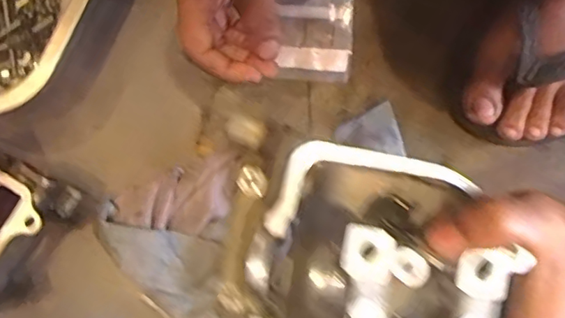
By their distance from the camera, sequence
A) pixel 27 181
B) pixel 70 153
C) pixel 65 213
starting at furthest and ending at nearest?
1. pixel 70 153
2. pixel 65 213
3. pixel 27 181

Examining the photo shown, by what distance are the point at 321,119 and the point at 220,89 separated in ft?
0.287

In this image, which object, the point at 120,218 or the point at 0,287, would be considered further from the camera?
the point at 120,218

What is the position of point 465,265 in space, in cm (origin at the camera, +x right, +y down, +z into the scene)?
(7.2, 4.1, 22.3)

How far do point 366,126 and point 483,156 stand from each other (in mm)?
98

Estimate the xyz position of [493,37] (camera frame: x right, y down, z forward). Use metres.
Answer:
(0.159, -0.093, 0.408)

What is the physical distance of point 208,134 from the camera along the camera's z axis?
1.387ft

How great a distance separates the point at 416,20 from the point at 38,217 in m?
0.332

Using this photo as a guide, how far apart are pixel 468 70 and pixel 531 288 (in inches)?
10.09

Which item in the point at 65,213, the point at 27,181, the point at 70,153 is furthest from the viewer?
the point at 70,153

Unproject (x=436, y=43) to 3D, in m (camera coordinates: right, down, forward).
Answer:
(0.129, -0.098, 0.449)

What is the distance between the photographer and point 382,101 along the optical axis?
0.434 m

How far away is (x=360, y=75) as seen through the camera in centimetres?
43.8

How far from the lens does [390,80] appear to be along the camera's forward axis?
44.0 cm

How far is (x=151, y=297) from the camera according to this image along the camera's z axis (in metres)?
0.392

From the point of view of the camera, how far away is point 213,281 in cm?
39.8

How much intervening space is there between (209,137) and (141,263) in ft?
0.358

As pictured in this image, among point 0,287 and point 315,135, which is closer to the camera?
point 0,287

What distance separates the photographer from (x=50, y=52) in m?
0.361

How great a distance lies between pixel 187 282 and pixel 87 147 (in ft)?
0.440

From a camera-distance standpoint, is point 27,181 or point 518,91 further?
point 518,91

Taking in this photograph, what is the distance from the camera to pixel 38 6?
0.426 meters

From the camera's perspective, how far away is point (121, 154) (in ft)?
1.395
